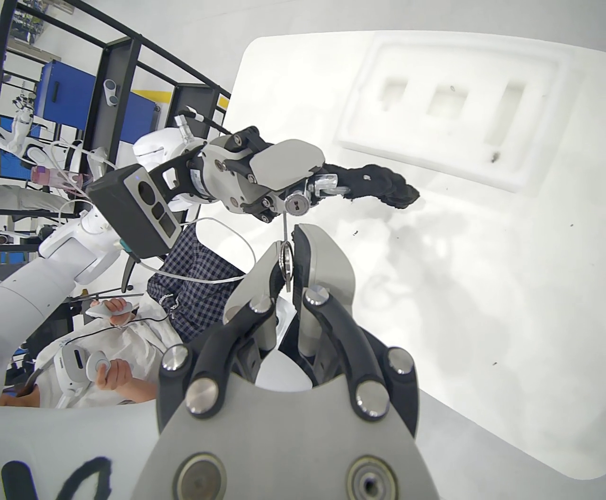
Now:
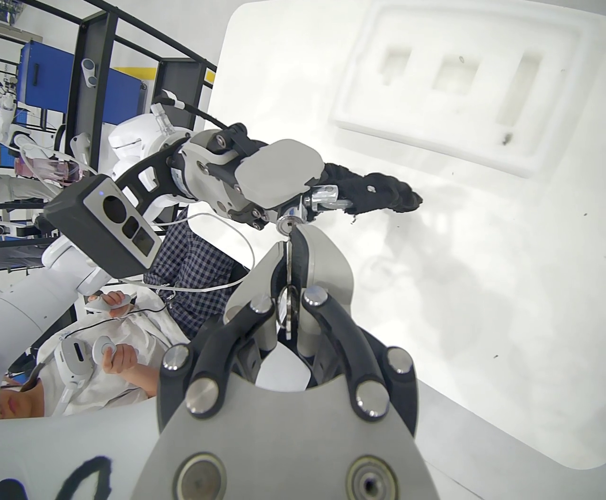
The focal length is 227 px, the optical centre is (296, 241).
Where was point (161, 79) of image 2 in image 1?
[175, 102]
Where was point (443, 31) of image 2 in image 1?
[436, 64]
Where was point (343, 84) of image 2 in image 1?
[346, 109]
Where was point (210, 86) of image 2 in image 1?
[223, 111]
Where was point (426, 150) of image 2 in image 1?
[422, 168]
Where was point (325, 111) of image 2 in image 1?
[329, 133]
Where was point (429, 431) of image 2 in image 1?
[432, 457]
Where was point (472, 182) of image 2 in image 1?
[465, 197]
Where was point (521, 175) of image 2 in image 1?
[509, 190]
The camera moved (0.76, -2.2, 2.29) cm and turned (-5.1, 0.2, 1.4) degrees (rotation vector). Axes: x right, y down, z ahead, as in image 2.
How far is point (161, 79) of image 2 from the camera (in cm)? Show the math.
Match in image 1: (175, 102)
Lens distortion: too large to triangulate
Depth ~ 103.3 cm
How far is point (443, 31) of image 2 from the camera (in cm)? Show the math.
Match in image 1: (436, 64)
Lens distortion: too large to triangulate
Depth ~ 29.8 cm
